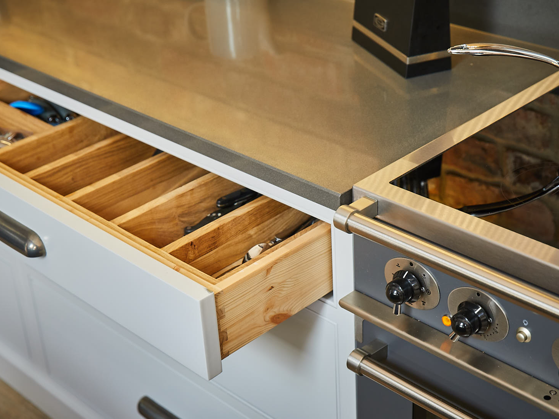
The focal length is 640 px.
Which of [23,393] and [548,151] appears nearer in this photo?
[548,151]

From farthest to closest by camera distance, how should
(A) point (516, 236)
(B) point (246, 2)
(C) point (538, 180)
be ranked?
1. (B) point (246, 2)
2. (C) point (538, 180)
3. (A) point (516, 236)

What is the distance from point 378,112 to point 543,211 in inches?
13.0

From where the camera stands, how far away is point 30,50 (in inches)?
51.5

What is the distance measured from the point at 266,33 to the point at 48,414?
113 centimetres

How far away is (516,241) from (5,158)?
34.5 inches

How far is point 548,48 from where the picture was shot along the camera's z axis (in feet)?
3.96

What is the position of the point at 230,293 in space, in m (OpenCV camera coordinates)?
(-0.06, 0.10, 0.78)

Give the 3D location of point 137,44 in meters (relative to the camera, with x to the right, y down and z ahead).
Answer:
(-0.29, -0.34, 1.33)

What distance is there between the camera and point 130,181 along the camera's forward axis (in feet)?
3.62

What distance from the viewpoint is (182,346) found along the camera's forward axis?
815 mm

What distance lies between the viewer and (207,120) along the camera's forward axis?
3.32 ft

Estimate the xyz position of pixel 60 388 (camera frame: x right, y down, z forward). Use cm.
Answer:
(-53, 44, 157)

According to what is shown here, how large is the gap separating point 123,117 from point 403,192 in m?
0.52

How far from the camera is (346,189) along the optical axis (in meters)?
0.80

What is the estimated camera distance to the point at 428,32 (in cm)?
110

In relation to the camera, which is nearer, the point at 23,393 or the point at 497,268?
the point at 497,268

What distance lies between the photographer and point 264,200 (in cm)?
99

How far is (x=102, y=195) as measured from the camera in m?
1.07

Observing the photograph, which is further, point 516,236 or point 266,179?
point 266,179

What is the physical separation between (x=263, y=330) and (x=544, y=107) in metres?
0.56

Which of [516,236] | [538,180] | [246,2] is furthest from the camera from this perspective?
[246,2]

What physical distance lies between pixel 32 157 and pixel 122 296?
0.46 m
